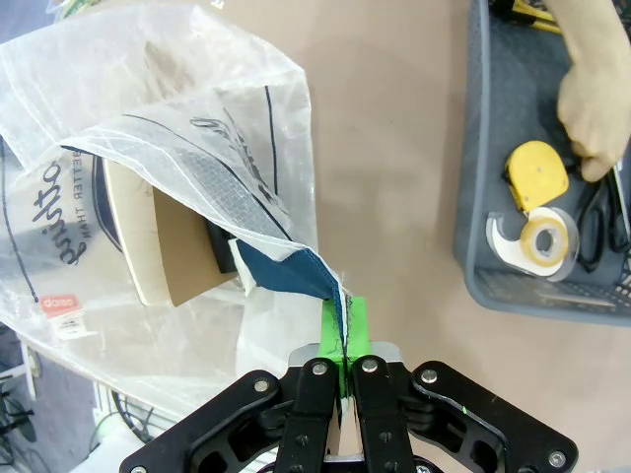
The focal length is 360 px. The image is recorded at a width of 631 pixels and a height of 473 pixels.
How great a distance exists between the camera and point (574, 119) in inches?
9.80

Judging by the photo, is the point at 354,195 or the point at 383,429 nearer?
the point at 383,429

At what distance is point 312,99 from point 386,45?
104 millimetres

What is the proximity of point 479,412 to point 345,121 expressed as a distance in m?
0.33

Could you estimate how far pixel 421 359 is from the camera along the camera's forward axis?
0.35 m

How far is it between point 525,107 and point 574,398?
34.3 cm

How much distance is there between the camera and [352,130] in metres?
0.36

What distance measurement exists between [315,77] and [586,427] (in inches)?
21.41

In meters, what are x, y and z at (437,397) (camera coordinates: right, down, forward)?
(0.034, 0.043, 0.090)

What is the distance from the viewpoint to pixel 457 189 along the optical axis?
33.7 centimetres

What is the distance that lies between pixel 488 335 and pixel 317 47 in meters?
0.36

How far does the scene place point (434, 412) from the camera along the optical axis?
9.2cm

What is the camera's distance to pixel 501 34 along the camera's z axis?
0.31 m

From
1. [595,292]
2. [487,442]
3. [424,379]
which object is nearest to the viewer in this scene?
[487,442]

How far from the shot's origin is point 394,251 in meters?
0.35

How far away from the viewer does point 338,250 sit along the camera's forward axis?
1.196ft

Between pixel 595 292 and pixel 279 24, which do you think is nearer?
pixel 595 292

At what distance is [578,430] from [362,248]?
0.37 metres

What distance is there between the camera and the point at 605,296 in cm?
27.1

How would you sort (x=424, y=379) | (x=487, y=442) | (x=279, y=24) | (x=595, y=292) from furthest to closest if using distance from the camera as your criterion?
(x=279, y=24), (x=595, y=292), (x=424, y=379), (x=487, y=442)

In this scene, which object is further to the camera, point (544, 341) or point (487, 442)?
point (544, 341)

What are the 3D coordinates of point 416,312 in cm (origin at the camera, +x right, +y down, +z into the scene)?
(10.3, 7.2, 35.2)

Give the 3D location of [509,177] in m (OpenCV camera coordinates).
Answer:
(0.190, -0.064, 0.311)
